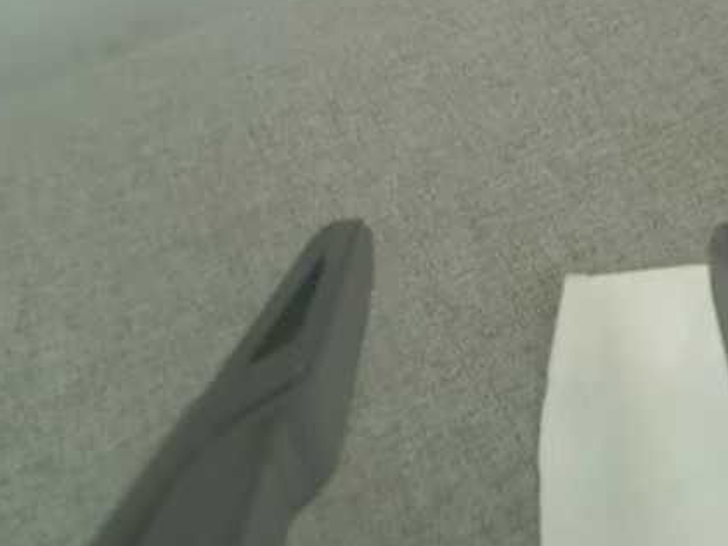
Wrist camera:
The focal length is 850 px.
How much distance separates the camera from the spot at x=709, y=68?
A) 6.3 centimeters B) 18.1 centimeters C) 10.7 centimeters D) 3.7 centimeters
B) 18.1 centimeters
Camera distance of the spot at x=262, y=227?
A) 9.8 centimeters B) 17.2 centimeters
B) 17.2 centimeters
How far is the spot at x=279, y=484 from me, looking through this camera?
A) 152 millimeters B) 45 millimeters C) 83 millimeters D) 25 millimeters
C) 83 millimeters
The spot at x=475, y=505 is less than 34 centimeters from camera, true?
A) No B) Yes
B) Yes
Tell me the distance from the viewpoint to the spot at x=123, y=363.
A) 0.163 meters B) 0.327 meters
A) 0.163 meters
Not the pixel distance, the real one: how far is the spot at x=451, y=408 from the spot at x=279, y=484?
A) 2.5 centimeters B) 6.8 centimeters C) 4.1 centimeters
B) 6.8 centimeters
